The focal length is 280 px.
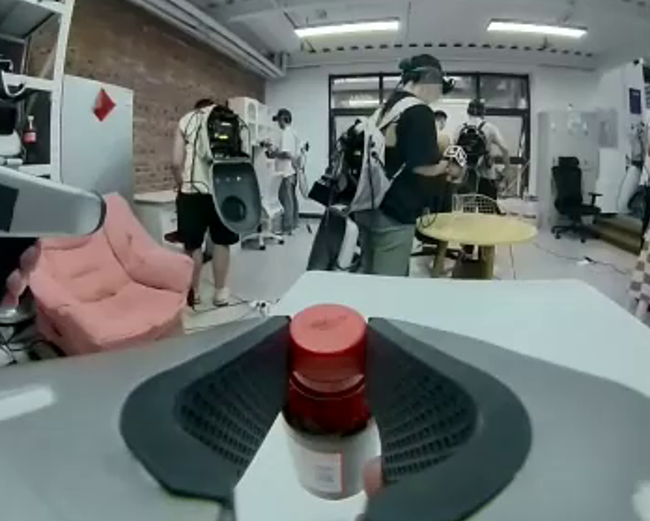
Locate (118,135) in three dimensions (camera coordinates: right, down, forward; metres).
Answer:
(-1.338, -0.724, 1.450)

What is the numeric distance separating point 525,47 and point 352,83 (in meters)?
2.933

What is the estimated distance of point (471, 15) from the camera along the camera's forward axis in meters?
2.389

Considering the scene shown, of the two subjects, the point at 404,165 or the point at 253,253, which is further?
the point at 253,253

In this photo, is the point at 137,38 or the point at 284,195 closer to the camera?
the point at 137,38

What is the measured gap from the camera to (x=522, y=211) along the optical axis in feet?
12.856

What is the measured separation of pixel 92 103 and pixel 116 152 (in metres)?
0.345

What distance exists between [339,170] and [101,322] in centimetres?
117.7

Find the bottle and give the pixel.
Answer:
(333,436)

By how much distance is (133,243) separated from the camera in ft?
4.303

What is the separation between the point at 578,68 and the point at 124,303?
612.2cm

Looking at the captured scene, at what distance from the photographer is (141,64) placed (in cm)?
197.8

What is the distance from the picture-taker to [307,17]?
8.947 feet

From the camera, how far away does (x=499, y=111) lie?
3601mm

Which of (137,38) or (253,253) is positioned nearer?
(137,38)

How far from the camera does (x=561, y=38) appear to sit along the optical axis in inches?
96.58

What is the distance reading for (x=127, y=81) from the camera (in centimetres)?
191.4

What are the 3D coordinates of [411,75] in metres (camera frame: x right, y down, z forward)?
(0.417, -0.852, 1.100)
